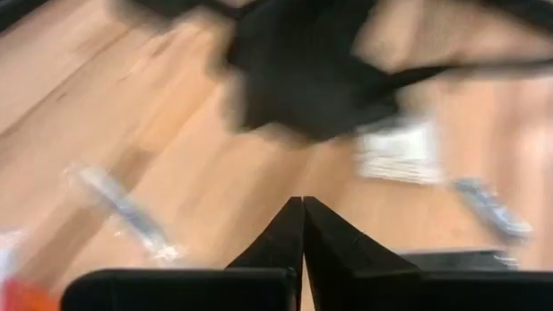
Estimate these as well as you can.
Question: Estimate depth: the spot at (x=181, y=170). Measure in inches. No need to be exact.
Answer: Roughly 11 in.

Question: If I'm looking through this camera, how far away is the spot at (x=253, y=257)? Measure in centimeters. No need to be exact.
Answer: 6 cm or so.

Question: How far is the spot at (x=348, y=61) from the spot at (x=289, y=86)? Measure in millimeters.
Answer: Straight line: 34 mm.

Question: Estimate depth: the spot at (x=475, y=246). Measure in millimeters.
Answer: Roughly 288 mm from the viewpoint.

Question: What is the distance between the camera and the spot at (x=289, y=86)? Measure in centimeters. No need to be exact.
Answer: Around 12 cm.

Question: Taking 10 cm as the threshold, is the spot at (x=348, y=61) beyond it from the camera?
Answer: yes

